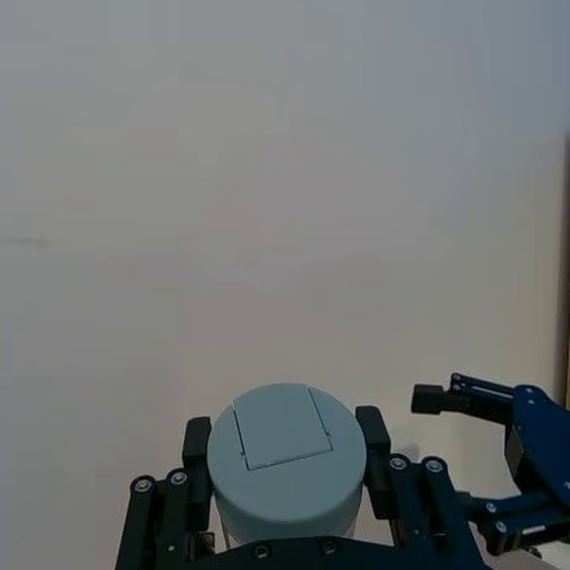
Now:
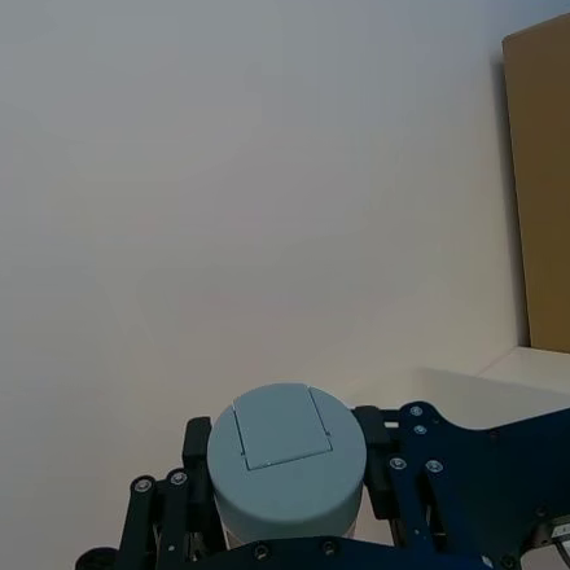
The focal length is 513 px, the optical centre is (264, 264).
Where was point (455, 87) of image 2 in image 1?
[530, 157]
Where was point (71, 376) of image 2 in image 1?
[154, 357]
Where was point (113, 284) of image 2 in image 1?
[205, 279]
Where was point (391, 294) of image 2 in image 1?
[444, 342]
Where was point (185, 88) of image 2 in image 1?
[298, 115]
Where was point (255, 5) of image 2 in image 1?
[369, 52]
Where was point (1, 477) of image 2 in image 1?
[77, 438]
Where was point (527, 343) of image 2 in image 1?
hidden
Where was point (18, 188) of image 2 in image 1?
[144, 176]
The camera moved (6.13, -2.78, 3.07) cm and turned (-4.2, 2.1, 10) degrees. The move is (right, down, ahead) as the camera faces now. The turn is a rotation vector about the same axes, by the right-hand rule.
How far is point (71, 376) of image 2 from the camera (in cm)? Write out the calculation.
Same point in image 1: (154, 357)
Lens distortion: small
Without the rotation = (154, 357) rotated by (4.2, -2.1, -10) degrees = (150, 339)
Disparity in x = 150 - 71 = 79 px
Pixels from centre = 150 - 264 = -114 px
Depth = (focal length * move right - pixels from centre * move ahead) / disparity = (513 * 6.13 - (-114) * 3.07) / 79 = (3144.69 - (-349.98)) / 79 = 3494.67 / 79 = 44.2 cm
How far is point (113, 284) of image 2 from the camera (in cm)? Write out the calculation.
Same point in image 1: (205, 279)
Lens distortion: small
Without the rotation = (205, 279) rotated by (4.2, -2.1, -10) degrees = (186, 253)
Disparity in x = 186 - 113 = 73 px
Pixels from centre = 186 - 264 = -78 px
Depth = (focal length * move right - pixels from centre * move ahead) / disparity = (513 * 6.13 - (-78) * 3.07) / 73 = (3144.69 - (-239.46)) / 73 = 3384.15 / 73 = 46.4 cm
